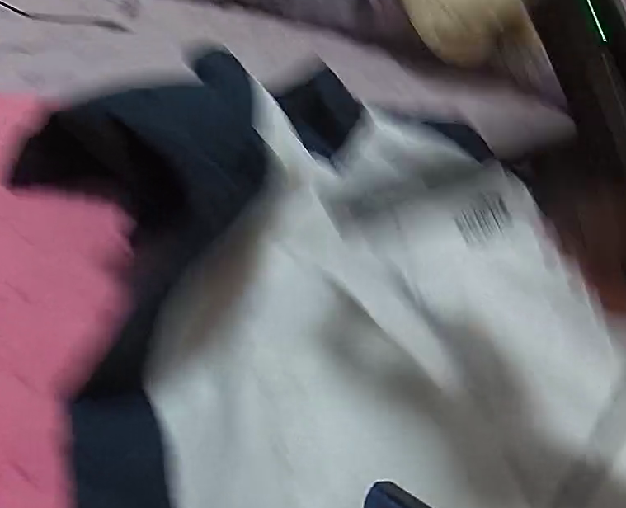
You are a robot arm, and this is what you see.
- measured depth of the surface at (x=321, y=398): 25 cm
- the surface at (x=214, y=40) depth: 72 cm
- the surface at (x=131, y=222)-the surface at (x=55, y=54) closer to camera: the surface at (x=131, y=222)
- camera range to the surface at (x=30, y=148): 35 cm
